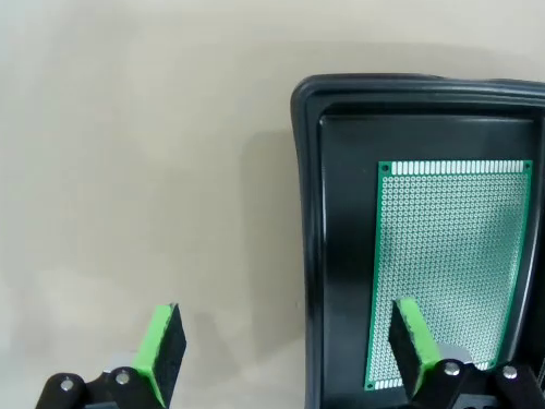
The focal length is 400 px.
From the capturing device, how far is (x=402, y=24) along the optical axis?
0.143m

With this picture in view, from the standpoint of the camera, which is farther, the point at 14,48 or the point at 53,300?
the point at 53,300

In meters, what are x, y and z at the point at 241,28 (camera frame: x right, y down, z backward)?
(-0.013, -0.068, -0.143)

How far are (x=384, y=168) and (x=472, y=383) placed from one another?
0.093m

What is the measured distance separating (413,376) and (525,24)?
0.526ft

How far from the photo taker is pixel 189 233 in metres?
0.163

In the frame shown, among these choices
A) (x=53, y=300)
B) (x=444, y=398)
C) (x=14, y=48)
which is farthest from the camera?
(x=53, y=300)

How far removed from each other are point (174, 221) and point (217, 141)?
0.126 ft

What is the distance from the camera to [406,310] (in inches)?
5.03

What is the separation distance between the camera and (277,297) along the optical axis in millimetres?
172

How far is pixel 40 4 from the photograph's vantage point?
13.5 centimetres

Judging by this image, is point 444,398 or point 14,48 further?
point 14,48

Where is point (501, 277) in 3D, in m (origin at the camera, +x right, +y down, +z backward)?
(0.116, 0.038, -0.173)

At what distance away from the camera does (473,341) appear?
0.600 ft

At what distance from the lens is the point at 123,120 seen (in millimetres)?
150

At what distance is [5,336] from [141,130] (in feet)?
0.471

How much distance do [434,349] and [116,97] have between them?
148 mm

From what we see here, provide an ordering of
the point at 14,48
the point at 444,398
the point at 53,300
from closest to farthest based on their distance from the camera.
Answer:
the point at 444,398 < the point at 14,48 < the point at 53,300

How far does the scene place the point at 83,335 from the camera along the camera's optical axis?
0.175 m

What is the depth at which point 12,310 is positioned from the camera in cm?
17.1

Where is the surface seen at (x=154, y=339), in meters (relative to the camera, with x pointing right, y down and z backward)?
(-0.038, 0.043, -0.116)

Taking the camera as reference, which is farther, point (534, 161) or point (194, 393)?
point (194, 393)

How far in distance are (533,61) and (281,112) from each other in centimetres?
12.3
